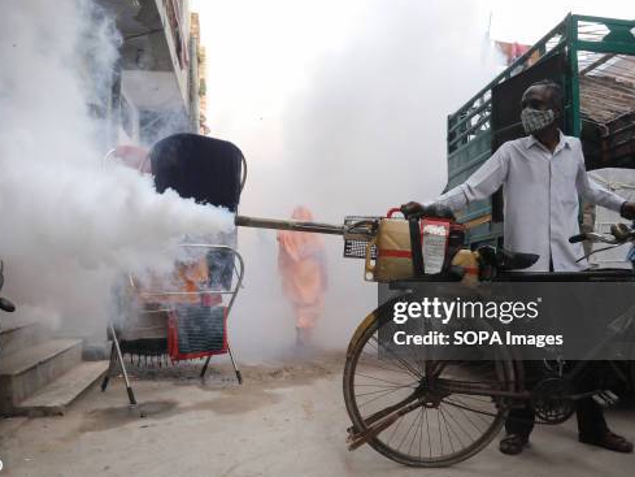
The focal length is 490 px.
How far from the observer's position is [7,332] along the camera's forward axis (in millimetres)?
3958

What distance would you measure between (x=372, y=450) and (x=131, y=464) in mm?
1363

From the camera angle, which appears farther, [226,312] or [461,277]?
[226,312]

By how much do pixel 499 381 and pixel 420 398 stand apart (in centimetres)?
42

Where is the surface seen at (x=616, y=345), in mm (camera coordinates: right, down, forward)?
(1641, 586, 2752)

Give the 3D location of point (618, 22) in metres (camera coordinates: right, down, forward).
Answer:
(2.67, -1.91, 4.45)

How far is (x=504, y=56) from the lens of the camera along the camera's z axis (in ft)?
49.1

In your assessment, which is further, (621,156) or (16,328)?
(621,156)

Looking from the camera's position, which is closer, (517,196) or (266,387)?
(517,196)

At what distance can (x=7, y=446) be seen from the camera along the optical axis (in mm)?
2941

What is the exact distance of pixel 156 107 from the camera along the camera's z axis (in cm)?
1262

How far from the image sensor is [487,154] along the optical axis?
17.1 feet

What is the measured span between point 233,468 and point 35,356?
7.97 ft

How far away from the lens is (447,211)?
2.77m

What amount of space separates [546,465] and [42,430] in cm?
311

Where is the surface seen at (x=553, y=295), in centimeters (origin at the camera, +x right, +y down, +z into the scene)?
(128, 31, 270)

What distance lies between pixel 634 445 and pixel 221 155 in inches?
151

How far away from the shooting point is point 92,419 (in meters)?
3.52

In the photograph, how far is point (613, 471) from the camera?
2.66 meters

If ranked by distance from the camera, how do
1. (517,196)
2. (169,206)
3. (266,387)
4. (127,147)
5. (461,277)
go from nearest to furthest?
(461,277)
(517,196)
(169,206)
(266,387)
(127,147)

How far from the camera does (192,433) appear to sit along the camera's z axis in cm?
321

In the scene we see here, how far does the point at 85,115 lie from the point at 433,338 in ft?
15.0

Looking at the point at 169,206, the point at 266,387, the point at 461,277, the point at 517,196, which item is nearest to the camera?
the point at 461,277
